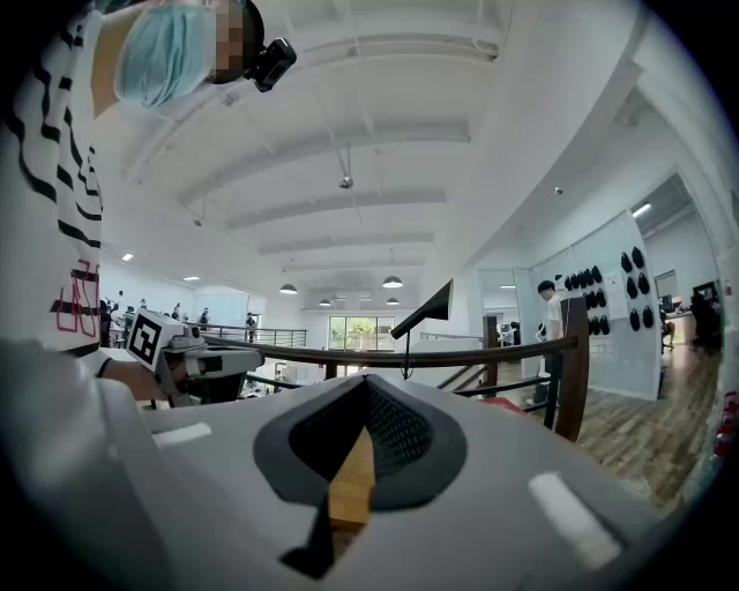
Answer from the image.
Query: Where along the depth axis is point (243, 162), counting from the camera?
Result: Roughly 2.21m
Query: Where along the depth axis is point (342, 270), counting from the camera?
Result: Roughly 6.59m
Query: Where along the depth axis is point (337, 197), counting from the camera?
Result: Roughly 3.51m
